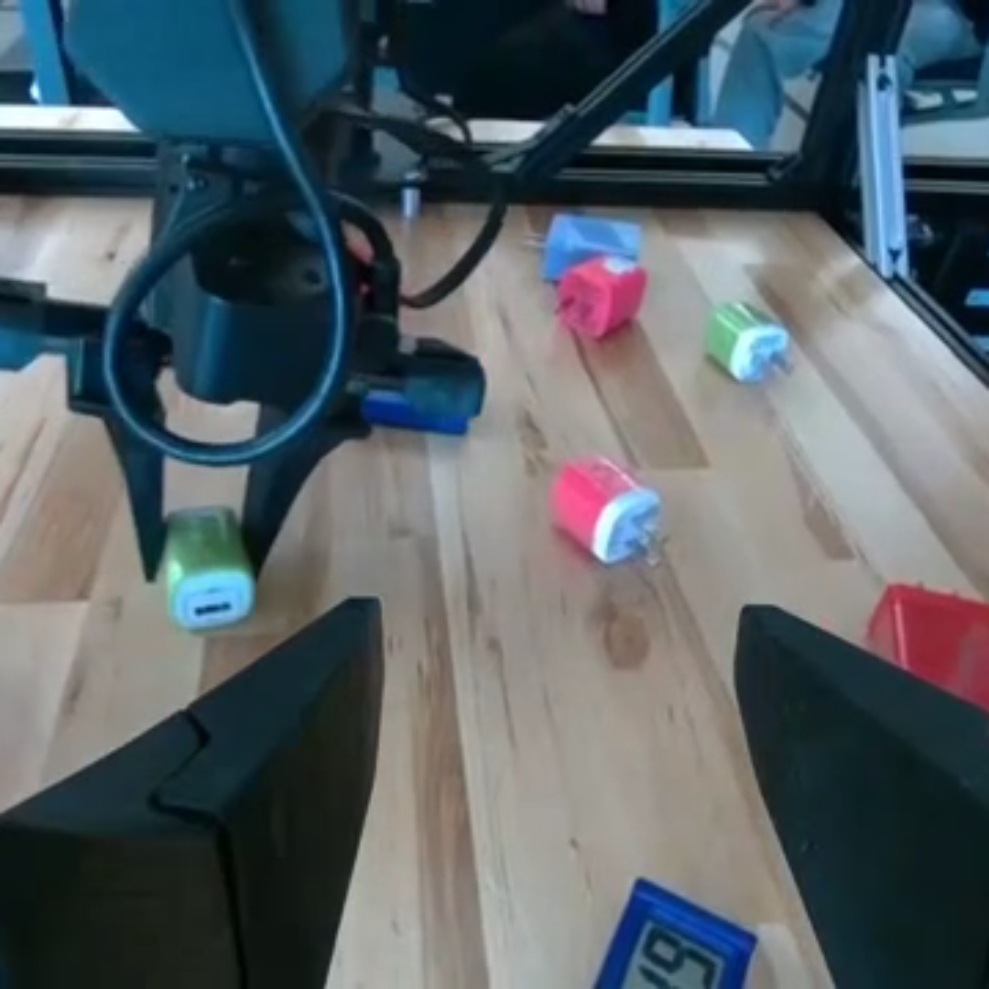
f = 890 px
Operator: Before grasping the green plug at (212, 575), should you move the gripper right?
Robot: no
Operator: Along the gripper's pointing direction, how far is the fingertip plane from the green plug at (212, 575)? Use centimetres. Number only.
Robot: 18.9
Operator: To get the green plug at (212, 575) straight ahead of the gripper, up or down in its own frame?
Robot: down
